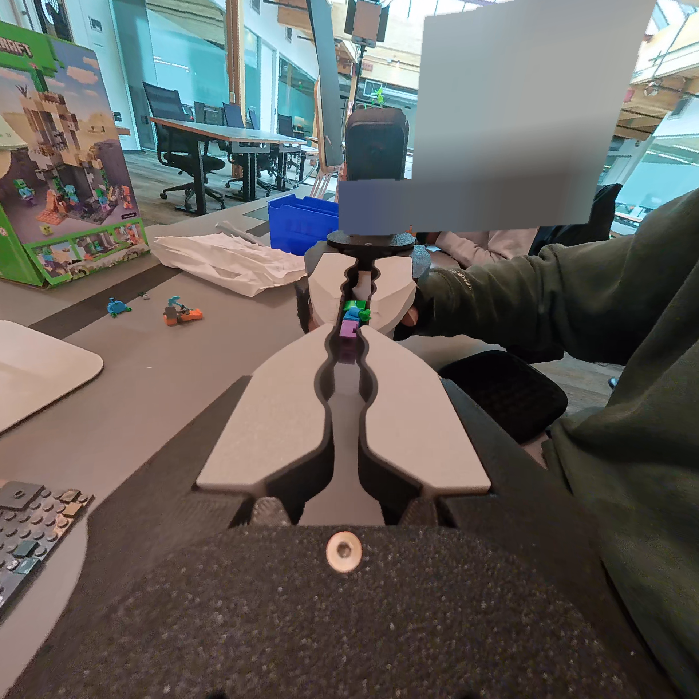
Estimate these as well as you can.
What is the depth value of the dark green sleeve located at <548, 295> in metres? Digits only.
0.333
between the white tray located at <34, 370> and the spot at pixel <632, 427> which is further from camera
white tray located at <34, 370>
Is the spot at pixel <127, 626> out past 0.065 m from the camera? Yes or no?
no
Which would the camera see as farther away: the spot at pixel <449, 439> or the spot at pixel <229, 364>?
spot at pixel <229, 364>
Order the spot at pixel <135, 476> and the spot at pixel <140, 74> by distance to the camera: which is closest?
spot at pixel <135, 476>
